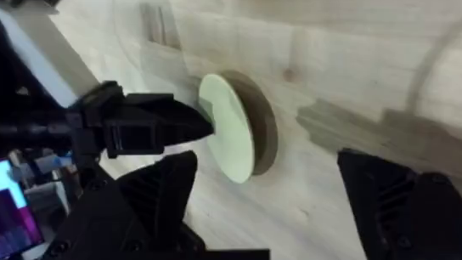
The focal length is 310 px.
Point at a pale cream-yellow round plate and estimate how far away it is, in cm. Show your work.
Position in the image: (230, 140)
Edge pixels: (216, 75), (239, 183)
Apparent size = sqrt((239 - 216)**2 + (183 - 75)**2) = 110 px
Physical size ~ 11.2 cm
Distance = focal length * physical size / apparent size = 310 * 11.2 / 110 = 31.6 cm
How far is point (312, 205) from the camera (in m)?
0.28
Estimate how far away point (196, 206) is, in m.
0.46
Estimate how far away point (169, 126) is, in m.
0.32
